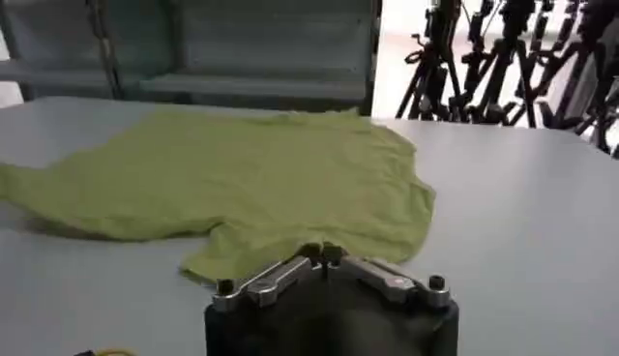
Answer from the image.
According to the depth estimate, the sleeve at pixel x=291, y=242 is 12.1in from the camera.
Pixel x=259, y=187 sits 16.1in from the camera.
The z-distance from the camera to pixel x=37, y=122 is 24.8in.
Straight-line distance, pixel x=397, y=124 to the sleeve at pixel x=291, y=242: 16.9in.
